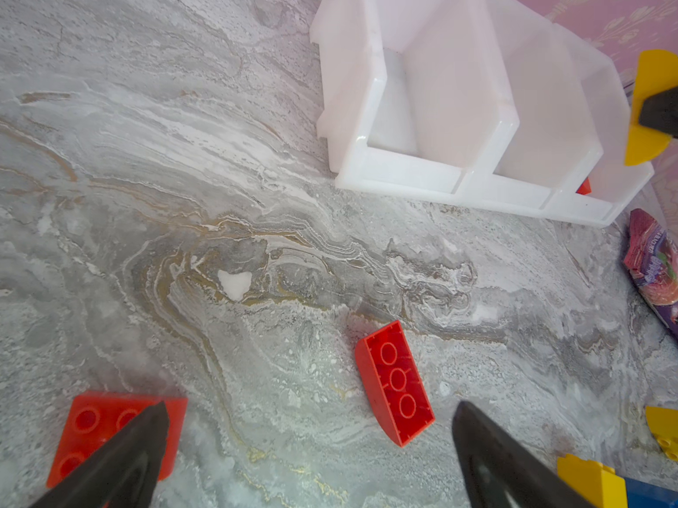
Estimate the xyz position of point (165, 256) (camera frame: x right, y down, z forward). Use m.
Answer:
(-0.102, 0.001, 0.164)

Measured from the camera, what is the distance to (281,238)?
20.3 cm

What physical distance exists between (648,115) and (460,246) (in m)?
0.139

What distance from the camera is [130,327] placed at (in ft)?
0.485

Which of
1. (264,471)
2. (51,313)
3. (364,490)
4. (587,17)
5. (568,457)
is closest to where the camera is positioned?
(51,313)

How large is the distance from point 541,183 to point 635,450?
0.920 feet

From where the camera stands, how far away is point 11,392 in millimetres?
120

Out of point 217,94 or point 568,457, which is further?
point 568,457

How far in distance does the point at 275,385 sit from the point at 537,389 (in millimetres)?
252

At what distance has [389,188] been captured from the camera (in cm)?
22.1

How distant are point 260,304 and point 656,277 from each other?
1.659 feet

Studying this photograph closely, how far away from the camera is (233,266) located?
0.182 m

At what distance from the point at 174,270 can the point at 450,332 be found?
217 mm

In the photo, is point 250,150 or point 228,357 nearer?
point 228,357

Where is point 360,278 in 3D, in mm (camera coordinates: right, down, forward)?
(15, 17, 228)

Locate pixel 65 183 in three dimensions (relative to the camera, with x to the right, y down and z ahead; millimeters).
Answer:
(-150, -36, 147)

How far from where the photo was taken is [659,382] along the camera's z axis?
407mm

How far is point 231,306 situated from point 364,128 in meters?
0.132

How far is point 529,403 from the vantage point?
284 mm

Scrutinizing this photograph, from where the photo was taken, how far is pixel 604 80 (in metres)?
0.378

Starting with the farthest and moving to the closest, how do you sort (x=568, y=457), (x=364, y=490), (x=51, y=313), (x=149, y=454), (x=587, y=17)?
(x=587, y=17), (x=568, y=457), (x=364, y=490), (x=51, y=313), (x=149, y=454)

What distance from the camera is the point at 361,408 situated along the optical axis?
204 millimetres

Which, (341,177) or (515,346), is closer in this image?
(341,177)
